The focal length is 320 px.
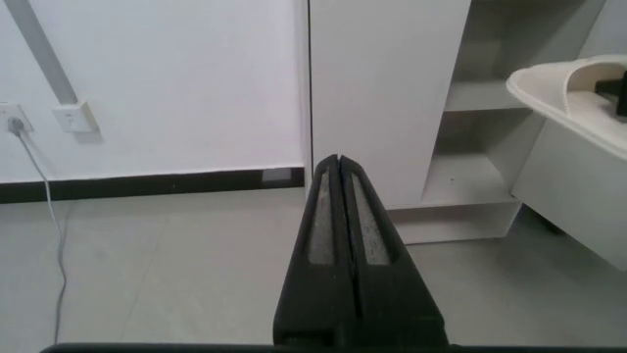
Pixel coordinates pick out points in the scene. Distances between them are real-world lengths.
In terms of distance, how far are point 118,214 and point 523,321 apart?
892 millimetres

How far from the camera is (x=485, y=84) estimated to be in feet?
2.073

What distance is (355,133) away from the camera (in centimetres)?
50.3

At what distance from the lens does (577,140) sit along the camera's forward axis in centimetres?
49.0

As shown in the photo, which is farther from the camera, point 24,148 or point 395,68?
point 24,148

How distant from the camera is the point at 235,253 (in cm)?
67.8

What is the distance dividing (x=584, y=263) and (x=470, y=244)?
23.6 centimetres

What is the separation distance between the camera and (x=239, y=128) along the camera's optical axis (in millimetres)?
727

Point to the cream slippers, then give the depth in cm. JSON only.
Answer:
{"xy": [574, 88], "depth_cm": 29.2}

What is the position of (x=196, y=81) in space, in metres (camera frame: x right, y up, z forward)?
(-0.236, 0.200, 0.659)

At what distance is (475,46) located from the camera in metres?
0.657

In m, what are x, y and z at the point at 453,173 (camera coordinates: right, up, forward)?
(0.314, 0.011, 0.693)

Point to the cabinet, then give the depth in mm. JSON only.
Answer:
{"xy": [393, 98], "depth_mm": 473}

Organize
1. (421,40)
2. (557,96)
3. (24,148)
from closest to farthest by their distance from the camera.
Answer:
(557,96) < (421,40) < (24,148)

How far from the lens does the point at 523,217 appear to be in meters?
0.750

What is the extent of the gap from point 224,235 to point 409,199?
1.324 ft

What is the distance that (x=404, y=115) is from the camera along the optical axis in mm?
491

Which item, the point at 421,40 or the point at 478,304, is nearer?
the point at 421,40

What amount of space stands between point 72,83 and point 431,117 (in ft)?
2.278
